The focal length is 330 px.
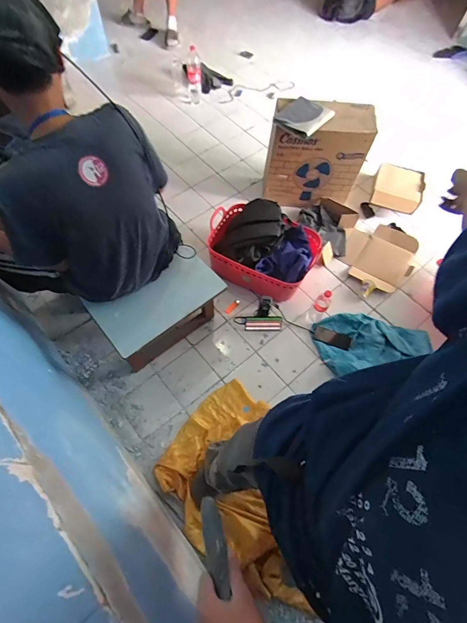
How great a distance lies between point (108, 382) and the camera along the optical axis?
1346 millimetres

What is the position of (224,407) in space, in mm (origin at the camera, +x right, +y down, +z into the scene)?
(-38, 398, 1324)

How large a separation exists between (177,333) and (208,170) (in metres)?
1.11

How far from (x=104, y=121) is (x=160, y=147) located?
54.25 inches

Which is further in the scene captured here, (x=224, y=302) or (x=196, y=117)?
(x=196, y=117)

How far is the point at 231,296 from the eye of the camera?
1.57m

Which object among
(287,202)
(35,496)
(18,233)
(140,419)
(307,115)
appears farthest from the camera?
(287,202)

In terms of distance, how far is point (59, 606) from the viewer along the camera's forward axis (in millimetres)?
324

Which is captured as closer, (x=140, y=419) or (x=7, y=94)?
(x=7, y=94)

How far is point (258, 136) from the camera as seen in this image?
85.48 inches

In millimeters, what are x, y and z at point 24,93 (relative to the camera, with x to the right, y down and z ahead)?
(-466, -484, 735)

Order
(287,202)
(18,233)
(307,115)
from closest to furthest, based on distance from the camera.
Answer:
(18,233), (307,115), (287,202)

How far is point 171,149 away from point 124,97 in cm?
65.4

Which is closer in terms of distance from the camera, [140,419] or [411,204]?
[140,419]

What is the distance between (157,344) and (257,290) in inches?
20.80

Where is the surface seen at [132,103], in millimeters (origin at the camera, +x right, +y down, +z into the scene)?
(-666, -1367, 2182)

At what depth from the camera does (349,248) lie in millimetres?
1781

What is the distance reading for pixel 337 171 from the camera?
1671 millimetres

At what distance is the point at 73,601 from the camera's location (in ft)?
1.14

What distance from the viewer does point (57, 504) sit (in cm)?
46.6

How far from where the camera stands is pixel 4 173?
725 mm

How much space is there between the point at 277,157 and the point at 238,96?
1085 millimetres

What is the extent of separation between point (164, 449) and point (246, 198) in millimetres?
1419
